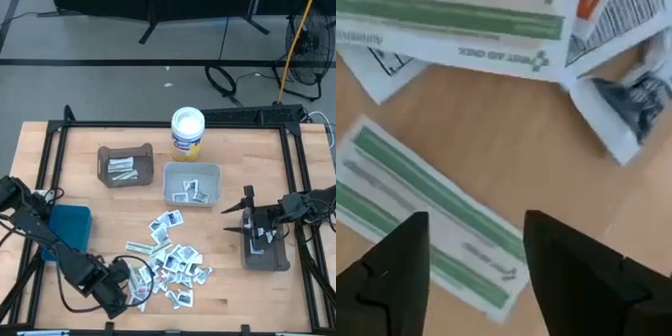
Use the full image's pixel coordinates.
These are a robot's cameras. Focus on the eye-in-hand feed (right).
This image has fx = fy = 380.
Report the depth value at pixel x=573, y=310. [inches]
It's about 3 in away.
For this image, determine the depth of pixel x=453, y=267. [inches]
Roughly 5 in.
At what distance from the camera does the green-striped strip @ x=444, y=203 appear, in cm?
About 13 cm from the camera.
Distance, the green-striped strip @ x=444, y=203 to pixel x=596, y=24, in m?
0.07 m
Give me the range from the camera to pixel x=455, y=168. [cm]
13 cm from the camera.
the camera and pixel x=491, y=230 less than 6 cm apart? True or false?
false
